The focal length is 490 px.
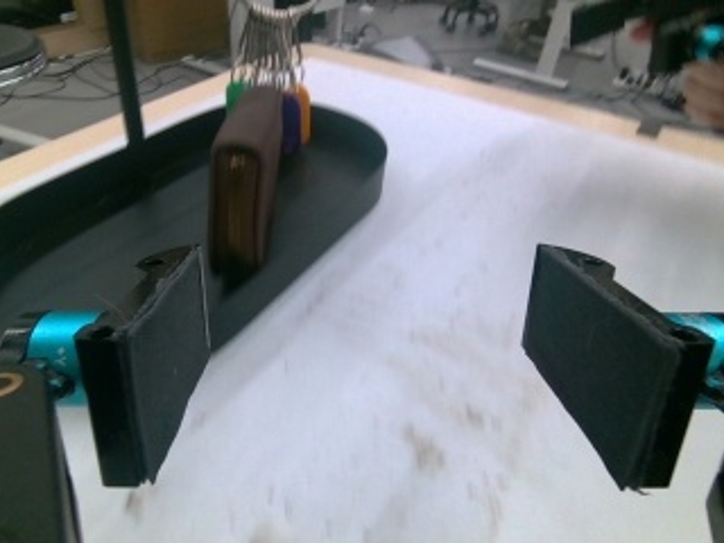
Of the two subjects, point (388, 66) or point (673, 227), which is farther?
point (388, 66)

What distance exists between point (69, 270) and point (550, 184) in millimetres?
348

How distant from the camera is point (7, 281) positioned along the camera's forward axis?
254 mm

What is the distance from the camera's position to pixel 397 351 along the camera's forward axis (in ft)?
0.817

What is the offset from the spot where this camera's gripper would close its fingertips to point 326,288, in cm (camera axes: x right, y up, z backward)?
(-2.1, -0.2, -16.6)

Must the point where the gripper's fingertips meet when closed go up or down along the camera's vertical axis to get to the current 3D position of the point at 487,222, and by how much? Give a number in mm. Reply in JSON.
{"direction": "up", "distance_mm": 41}

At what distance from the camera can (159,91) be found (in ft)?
6.718

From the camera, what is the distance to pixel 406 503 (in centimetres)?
19.1

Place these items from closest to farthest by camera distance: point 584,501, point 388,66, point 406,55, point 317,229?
1. point 584,501
2. point 317,229
3. point 388,66
4. point 406,55

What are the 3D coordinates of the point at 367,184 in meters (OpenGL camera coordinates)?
(0.003, 0.056, -0.319)

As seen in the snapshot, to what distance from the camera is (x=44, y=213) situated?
0.280 m

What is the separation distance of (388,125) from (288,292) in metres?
0.245

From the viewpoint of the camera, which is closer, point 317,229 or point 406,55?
point 317,229

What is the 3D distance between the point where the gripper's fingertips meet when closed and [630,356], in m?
0.054

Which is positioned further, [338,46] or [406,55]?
[338,46]

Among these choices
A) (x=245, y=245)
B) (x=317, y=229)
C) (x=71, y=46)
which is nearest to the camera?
(x=245, y=245)

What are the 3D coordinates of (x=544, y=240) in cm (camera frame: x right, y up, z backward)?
(12.1, 2.0, -33.7)

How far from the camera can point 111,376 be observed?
2.66 inches

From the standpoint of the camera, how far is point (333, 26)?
8.763ft

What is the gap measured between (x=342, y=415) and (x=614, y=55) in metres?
3.174

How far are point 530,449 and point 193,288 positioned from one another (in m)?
0.175

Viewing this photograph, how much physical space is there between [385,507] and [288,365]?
0.258ft

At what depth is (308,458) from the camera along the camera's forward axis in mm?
200

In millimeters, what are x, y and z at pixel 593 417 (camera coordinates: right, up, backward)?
(40, -25, -88)

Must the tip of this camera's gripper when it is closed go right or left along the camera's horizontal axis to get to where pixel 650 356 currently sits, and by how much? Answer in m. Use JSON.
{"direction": "right", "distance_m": 0.041}

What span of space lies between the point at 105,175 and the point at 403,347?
22.3 cm

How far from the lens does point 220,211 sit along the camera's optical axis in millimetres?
236
